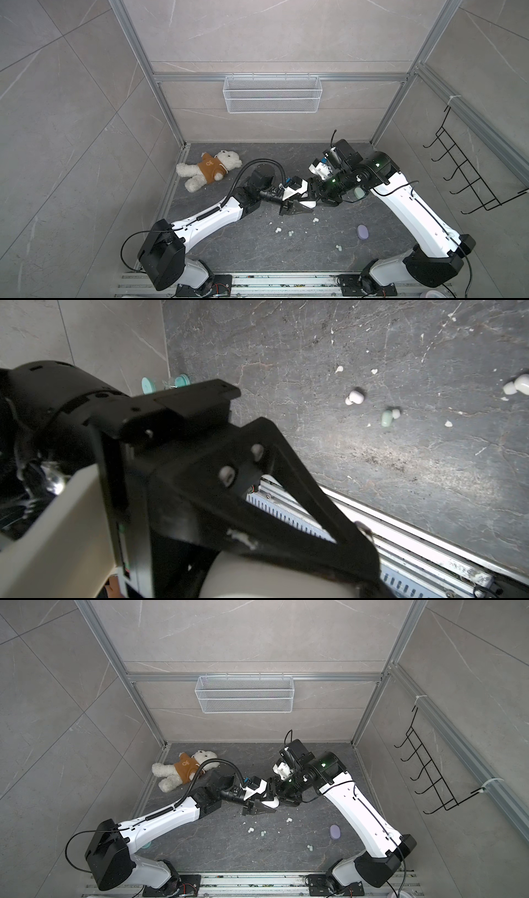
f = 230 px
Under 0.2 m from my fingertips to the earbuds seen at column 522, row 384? no
